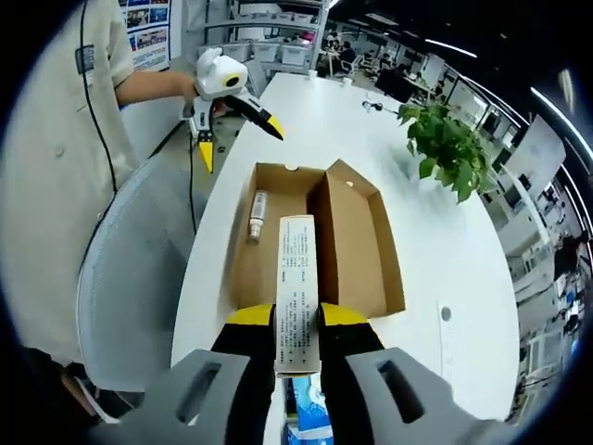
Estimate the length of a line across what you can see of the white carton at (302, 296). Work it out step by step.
True size: about 2.6 cm
Edge pixels: (276, 296), (318, 296)
Apparent size = 318 - 276 = 42 px
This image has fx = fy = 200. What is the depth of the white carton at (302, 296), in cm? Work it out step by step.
Distance from the camera = focal length * true size / apparent size = 200 * 2.6 / 42 = 12.4 cm
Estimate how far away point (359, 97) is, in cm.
110.1
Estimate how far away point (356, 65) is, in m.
3.932
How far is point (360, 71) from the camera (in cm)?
447.5
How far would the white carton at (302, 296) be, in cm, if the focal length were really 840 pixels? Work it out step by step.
Distance from the camera = focal length * true size / apparent size = 840 * 2.6 / 42 = 52.0 cm
